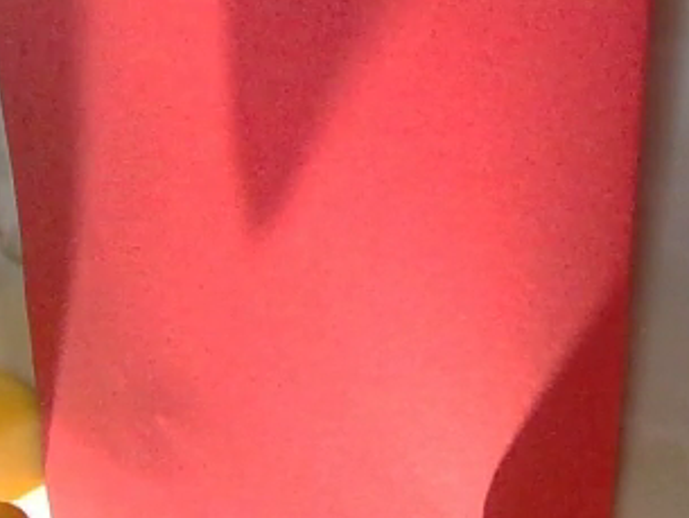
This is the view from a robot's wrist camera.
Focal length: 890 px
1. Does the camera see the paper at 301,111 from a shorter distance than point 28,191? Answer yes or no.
yes
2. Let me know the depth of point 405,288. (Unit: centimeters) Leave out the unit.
8.7
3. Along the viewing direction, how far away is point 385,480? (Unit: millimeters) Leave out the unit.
97
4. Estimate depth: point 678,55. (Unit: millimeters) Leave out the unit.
62
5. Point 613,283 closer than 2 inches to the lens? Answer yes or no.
no
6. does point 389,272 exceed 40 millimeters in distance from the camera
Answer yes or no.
yes
